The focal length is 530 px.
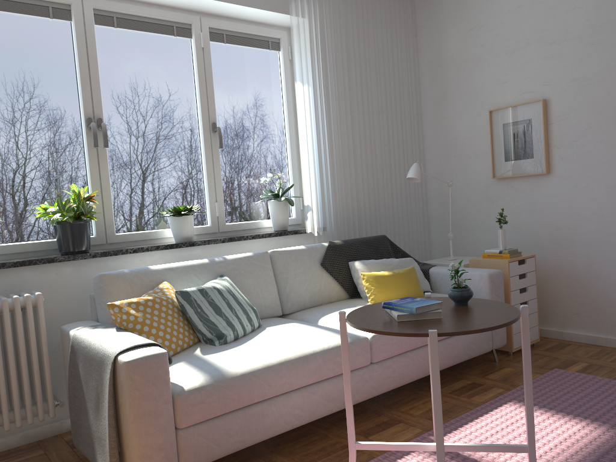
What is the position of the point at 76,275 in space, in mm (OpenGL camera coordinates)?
(-1253, -188, -2882)

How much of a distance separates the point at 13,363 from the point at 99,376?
2.23 ft

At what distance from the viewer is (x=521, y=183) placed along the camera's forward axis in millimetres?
3980

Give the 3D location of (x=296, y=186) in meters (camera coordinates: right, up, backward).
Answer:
(-0.09, 0.41, -4.07)

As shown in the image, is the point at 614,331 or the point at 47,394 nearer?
the point at 47,394

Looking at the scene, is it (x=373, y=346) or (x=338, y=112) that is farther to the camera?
(x=338, y=112)

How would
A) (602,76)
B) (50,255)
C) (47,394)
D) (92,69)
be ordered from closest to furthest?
(47,394) → (50,255) → (92,69) → (602,76)

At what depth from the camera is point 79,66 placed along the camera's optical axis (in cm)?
310

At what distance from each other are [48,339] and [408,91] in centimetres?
322

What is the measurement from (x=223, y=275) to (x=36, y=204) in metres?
1.12

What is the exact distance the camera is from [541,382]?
2988 millimetres

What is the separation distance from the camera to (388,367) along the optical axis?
2.74m

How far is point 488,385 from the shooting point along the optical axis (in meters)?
3.05

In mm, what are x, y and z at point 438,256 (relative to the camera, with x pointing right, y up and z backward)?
(1141, -142, -4653)

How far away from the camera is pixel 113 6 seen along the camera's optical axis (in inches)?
127

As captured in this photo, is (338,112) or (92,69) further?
(338,112)

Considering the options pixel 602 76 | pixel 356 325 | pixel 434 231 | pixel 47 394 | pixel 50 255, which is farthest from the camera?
pixel 434 231

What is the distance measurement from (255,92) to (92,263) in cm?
174

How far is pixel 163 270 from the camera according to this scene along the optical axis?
284 cm

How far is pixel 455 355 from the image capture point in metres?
3.08

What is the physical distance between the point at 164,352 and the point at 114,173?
64.3 inches

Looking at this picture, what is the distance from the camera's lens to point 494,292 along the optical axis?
3.34m

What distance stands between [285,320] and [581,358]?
6.31ft
